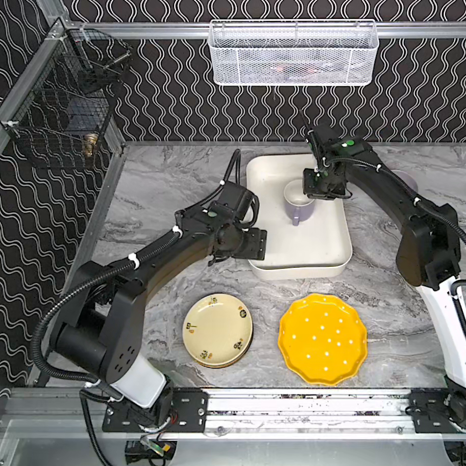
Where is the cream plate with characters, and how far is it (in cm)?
(215, 319), 85.5 cm
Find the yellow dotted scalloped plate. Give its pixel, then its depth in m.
(326, 326), 0.859 m
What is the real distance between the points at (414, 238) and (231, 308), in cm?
46.2
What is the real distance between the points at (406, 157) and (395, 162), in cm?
4.3
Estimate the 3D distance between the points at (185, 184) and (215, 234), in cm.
53.5
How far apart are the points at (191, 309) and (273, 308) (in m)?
0.19
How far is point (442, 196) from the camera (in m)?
1.10
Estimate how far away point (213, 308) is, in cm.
86.7
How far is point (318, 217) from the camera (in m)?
1.05
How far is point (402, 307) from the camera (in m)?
0.90
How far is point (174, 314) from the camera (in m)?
0.89
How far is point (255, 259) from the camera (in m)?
0.81
